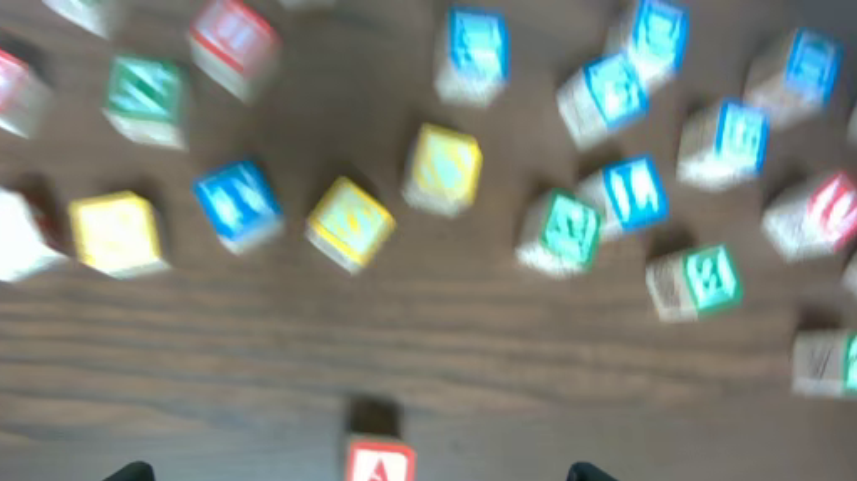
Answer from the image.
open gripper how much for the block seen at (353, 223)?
0.035 metres
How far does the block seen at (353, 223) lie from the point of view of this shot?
0.262 metres
